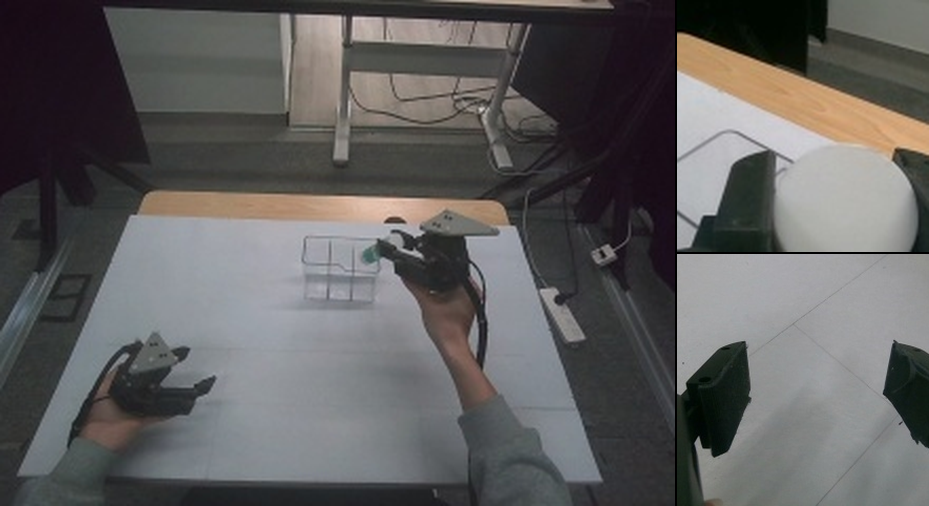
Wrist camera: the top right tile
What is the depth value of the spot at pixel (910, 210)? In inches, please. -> 3.5 inches
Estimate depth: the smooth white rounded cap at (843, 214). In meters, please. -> 0.087 meters
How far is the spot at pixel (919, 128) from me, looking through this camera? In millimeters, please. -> 466 millimeters
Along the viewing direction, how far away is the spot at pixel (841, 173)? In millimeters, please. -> 91 millimeters
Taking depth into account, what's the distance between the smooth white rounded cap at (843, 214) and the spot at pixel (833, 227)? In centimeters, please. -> 0.3 centimeters
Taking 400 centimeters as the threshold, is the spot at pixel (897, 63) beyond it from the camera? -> nope
